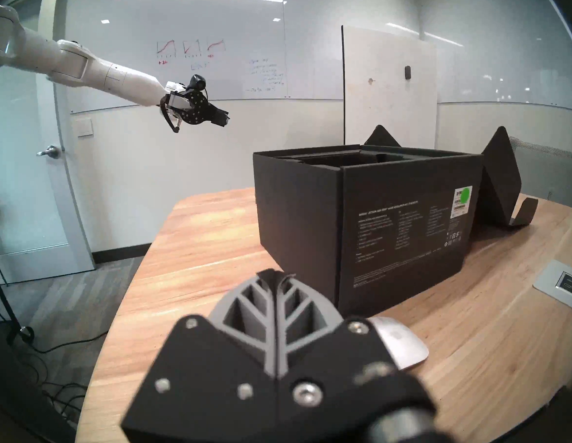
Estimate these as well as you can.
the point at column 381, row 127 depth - 0.44 m
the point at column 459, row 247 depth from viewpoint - 0.28 m
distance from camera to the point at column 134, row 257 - 1.98 m
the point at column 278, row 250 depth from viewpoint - 0.33 m
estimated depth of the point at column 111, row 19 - 1.37 m
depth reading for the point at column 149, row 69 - 1.62 m
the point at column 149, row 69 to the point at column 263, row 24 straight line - 1.02 m
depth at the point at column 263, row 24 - 1.78 m
